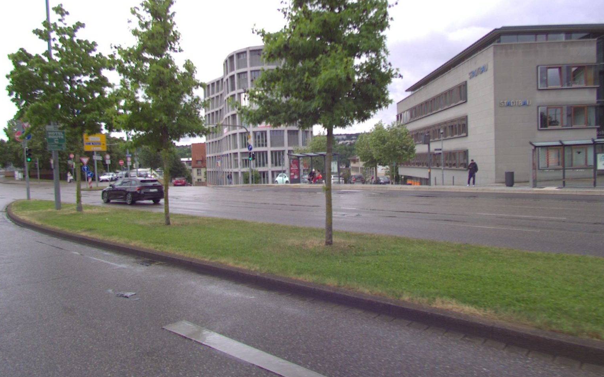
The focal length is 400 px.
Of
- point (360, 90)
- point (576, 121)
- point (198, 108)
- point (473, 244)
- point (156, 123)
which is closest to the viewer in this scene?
point (360, 90)

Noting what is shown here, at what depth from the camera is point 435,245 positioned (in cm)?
812

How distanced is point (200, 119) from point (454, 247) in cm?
816

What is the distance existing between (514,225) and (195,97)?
1010 centimetres

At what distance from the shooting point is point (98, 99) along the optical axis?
610 inches

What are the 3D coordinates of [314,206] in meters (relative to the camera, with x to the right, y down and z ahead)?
(0.62, 0.86, 19.70)

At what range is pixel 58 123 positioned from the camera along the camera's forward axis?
1508cm

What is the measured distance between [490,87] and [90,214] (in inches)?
1246

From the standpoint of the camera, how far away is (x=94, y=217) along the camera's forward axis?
14.4 metres

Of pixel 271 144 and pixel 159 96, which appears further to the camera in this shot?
pixel 271 144

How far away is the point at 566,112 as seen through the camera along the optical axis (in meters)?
35.8

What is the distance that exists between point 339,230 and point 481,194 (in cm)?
1607

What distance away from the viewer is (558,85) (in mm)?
36704

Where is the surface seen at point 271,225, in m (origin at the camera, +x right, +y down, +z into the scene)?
(-0.92, 1.05, 11.70)

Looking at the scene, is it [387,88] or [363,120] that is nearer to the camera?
[387,88]

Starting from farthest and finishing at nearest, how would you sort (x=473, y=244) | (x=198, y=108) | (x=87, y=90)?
(x=87, y=90) → (x=198, y=108) → (x=473, y=244)

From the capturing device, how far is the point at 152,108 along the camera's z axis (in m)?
10.3

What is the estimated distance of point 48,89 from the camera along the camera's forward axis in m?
14.4

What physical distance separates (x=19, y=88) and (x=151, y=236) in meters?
9.48

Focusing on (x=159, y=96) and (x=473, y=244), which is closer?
(x=473, y=244)

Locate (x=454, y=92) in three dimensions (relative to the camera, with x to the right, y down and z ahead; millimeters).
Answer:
(15532, -9545, 40700)

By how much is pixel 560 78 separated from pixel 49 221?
1445 inches

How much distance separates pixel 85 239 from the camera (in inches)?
360
